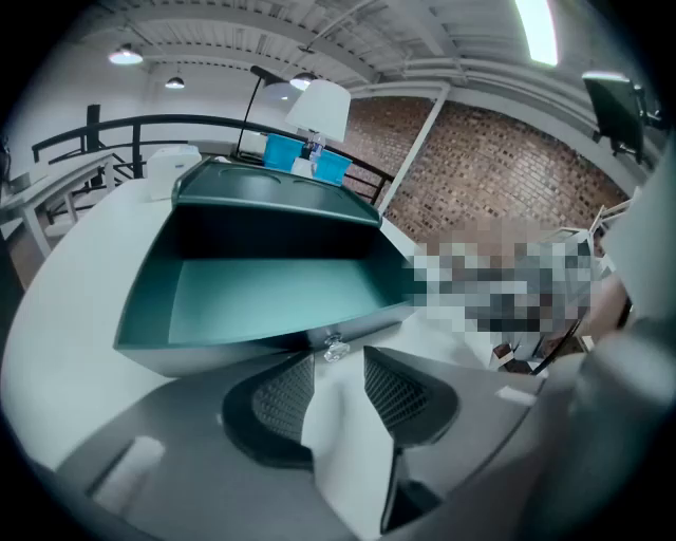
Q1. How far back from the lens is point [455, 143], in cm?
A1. around 137.8 cm

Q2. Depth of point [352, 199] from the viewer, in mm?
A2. around 270 mm

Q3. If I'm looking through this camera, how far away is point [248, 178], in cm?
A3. around 17.1 cm

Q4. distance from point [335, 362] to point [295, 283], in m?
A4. around 0.092 m

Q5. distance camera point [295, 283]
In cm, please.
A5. around 17.3 cm

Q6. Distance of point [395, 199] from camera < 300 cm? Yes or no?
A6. yes

